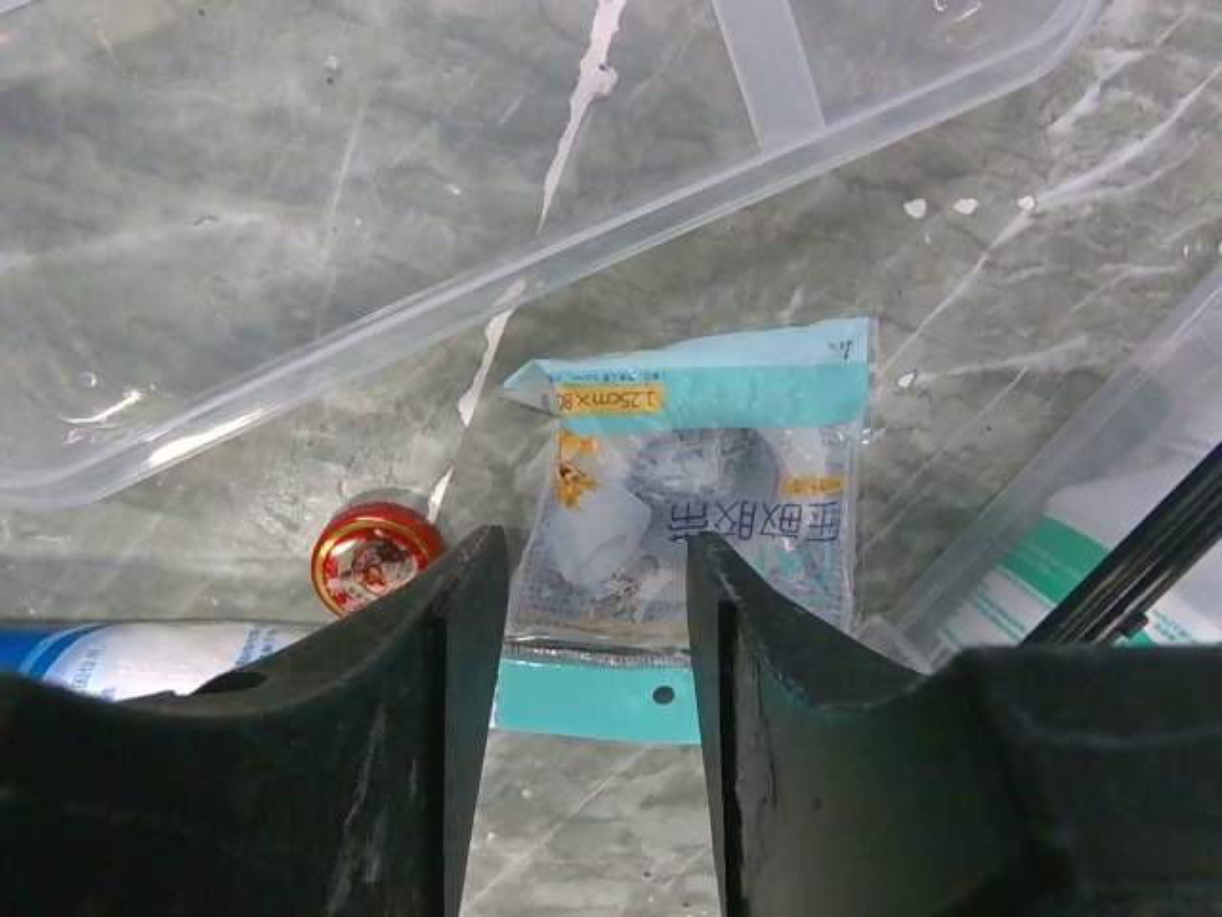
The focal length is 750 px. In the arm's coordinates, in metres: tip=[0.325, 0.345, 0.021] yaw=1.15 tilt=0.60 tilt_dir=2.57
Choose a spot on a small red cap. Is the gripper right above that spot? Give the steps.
Small red cap: pixel (375, 545)
Going straight down, the gripper lands at: (607, 527)
Offset right in the image ~ -0.046 m
Offset up in the image ~ -0.002 m
Image right, in the arm's axes = (cos(yaw), sin(yaw)) = (cos(1.15), sin(1.15)) = (0.408, 0.913)
Image up, in the arm's axes = (-sin(yaw), cos(yaw)) = (-0.913, 0.408)
Move = offset right * image right + offset up * image up = -0.046 * (0.408, 0.913) + (-0.002) * (-0.913, 0.408) = (-0.017, -0.043) m
Target = tip + move = (0.325, 0.345) + (-0.017, -0.043) = (0.308, 0.302) m
Distance to move = sqrt((-0.017)**2 + (-0.043)**2) = 0.046 m
Lined up (within 0.02 m)? 0.046 >= 0.02, so no
